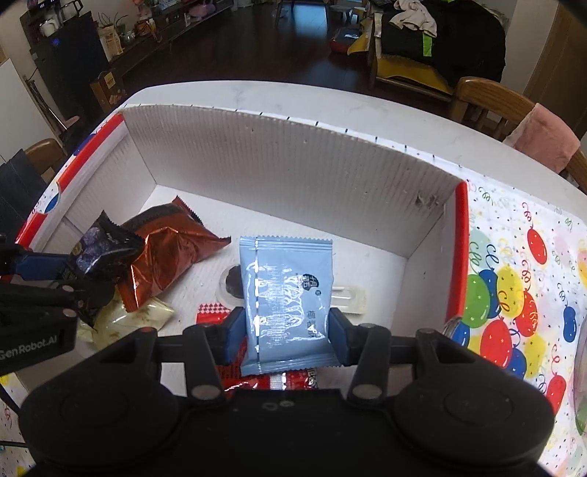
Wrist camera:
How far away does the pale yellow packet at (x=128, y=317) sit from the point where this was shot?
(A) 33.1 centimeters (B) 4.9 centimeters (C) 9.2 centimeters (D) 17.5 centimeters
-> D
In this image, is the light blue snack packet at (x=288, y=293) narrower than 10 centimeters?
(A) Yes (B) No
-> A
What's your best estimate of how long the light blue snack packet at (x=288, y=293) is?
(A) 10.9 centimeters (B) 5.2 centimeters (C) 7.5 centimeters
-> C
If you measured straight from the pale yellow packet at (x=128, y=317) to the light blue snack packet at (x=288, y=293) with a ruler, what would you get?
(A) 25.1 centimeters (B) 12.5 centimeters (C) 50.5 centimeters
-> B
